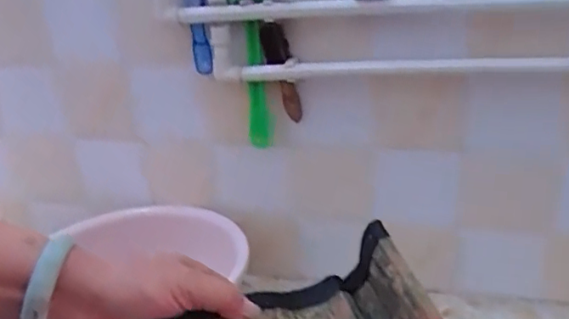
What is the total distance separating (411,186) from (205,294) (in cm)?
65.6

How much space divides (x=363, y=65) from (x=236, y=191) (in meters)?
0.30

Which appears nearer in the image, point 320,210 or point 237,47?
point 237,47

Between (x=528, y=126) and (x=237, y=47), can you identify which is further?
(x=528, y=126)

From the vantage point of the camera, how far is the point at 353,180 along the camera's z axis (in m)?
0.96

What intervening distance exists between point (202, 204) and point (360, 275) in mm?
548

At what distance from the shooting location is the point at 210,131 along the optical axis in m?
0.89

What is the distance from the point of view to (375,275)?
40.6cm

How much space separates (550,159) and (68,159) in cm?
82.7

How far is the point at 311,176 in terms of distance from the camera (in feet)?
3.11

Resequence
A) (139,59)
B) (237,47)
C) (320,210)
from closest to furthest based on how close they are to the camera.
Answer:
1. (237,47)
2. (139,59)
3. (320,210)

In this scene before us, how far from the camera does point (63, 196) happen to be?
1.01 meters

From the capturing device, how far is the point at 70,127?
38.33 inches

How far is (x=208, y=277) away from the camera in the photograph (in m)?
0.38

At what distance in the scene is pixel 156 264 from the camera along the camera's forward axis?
366 millimetres

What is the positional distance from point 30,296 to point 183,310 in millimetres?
93

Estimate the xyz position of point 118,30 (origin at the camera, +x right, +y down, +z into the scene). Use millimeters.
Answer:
(-262, -205, 877)

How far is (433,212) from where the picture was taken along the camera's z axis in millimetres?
988

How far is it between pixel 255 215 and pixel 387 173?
0.24 m

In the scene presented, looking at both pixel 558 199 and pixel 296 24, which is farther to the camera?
pixel 558 199

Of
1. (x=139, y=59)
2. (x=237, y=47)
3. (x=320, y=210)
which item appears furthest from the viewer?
(x=320, y=210)

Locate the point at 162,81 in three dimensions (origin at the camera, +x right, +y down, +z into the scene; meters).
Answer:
(-0.193, -0.125, 0.881)

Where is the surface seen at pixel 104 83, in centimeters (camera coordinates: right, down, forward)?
(-29.8, -12.6, 92.1)
